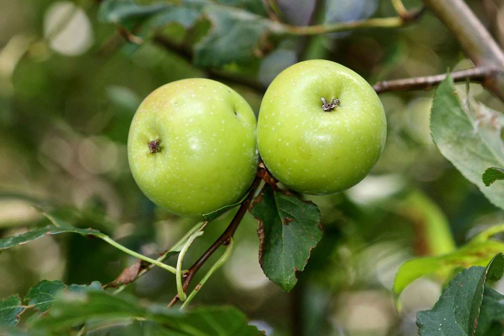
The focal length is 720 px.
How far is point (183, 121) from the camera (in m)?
0.333
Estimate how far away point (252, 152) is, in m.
0.345
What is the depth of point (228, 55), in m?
0.449
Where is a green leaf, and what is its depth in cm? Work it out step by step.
Location: (284, 234)
Edge pixels: (284, 192), (287, 290)
Apparent size = √((287 - 284)² + (290 - 192)²) = 98 px
Physical size ≈ 4.7 cm
Depth = focal length × physical size / apparent size = 720 × 4.7 / 98 = 34.5 cm
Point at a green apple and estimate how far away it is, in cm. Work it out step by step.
Location: (193, 146)
Edge pixels: (189, 216), (197, 78)
Apparent size = √((197 - 189)² + (216 - 78)²) = 138 px
Physical size ≈ 6.5 cm
Depth = focal length × physical size / apparent size = 720 × 6.5 / 138 = 33.9 cm
